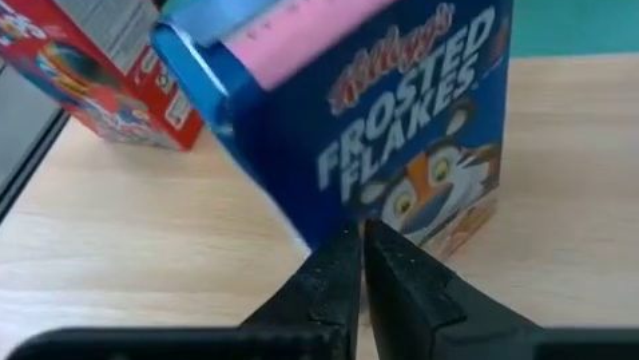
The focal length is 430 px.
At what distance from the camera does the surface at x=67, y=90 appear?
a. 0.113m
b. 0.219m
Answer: b
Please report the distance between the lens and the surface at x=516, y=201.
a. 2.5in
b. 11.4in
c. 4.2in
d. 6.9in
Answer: d
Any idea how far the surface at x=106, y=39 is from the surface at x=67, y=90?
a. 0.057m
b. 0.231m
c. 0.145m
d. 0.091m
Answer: a
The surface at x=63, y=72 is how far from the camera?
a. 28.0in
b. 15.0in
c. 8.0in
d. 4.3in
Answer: c
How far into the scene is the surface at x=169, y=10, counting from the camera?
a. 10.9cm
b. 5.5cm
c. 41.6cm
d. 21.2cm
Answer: c
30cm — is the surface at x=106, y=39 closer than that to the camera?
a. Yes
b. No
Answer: a
